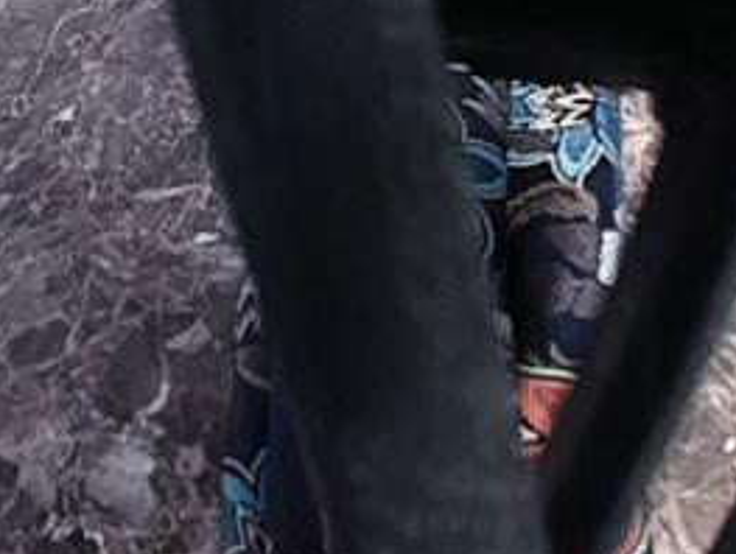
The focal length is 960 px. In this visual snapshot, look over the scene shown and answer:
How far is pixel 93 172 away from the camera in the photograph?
165 mm

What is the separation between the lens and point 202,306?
14.6 centimetres

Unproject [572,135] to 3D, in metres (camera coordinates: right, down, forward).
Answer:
(0.030, -0.021, 0.138)

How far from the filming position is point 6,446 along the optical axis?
0.133 m

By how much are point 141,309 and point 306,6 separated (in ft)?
0.395

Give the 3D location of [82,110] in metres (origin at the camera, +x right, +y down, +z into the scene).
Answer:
(-0.055, -0.032, 0.176)

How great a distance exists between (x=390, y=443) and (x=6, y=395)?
0.115 metres

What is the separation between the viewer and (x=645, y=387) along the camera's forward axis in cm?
8.3

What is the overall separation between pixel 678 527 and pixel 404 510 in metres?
0.092

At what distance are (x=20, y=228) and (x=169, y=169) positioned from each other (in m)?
0.028

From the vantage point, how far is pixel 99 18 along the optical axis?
0.636ft

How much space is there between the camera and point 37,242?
15.7 centimetres

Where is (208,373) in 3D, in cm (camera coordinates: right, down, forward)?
(-2.3, 1.4, 13.9)

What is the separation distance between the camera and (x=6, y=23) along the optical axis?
0.196 metres

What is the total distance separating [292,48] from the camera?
0.106 feet

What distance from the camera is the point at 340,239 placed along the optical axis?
0.116 ft
